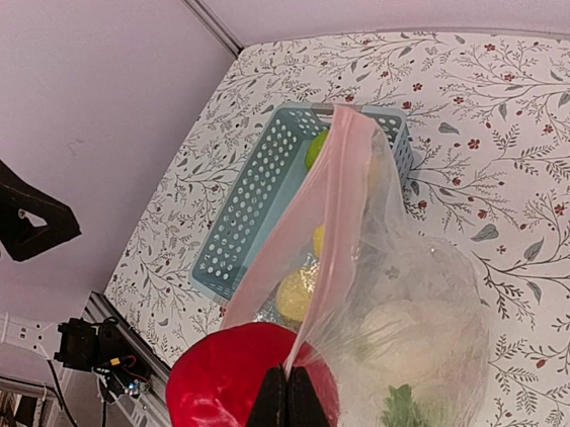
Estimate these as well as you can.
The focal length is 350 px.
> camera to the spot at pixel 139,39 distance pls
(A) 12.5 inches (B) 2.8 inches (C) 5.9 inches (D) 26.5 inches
D
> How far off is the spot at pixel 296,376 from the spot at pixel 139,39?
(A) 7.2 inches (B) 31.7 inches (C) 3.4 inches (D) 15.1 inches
B
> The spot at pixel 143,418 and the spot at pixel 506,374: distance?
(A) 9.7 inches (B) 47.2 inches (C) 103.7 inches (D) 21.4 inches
D
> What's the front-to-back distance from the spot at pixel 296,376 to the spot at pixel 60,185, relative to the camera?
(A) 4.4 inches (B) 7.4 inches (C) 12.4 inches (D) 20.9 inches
D
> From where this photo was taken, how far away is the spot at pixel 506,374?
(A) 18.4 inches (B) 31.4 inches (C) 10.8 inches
C
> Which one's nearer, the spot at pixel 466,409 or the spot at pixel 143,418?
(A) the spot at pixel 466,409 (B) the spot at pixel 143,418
A
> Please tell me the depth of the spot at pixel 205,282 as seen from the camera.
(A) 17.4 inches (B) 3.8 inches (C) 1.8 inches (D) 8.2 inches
A
